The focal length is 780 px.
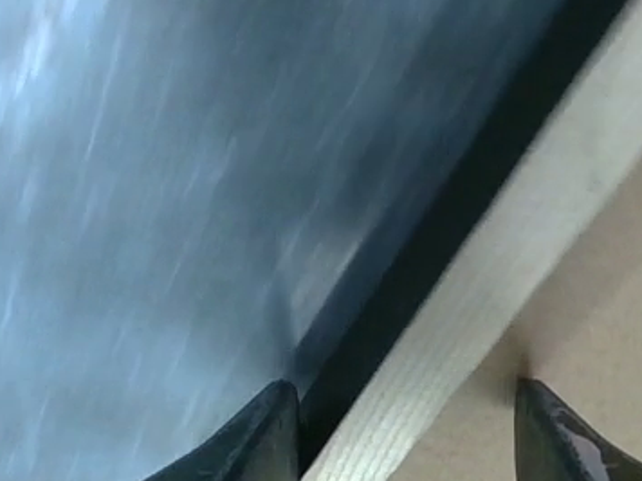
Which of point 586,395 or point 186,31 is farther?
point 586,395

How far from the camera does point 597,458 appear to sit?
96mm

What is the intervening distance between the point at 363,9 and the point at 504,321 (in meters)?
0.059

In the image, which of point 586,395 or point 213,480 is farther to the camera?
point 586,395

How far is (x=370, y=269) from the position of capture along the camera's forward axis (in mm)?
140

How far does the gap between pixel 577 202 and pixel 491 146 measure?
0.68 inches

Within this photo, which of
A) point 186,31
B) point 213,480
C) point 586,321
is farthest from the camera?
point 586,321

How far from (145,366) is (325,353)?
0.112 feet

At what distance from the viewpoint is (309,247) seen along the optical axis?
13.8 cm

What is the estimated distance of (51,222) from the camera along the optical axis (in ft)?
0.442

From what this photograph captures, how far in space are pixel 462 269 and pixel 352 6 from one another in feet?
0.151

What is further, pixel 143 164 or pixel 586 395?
pixel 586 395

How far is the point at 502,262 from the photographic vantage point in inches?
5.15

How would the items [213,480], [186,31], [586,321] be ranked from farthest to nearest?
[586,321] > [186,31] > [213,480]

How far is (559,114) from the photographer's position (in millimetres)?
117

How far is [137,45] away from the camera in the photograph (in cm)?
11.9

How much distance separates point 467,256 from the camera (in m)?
0.130

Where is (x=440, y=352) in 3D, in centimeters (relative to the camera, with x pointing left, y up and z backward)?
(-2.2, -2.1, -14.1)

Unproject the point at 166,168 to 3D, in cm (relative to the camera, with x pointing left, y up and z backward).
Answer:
(2.4, 1.1, -13.0)

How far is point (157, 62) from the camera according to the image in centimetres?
12.0

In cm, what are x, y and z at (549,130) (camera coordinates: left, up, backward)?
(-3.5, 1.7, -11.8)

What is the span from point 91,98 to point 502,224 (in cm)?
6.7
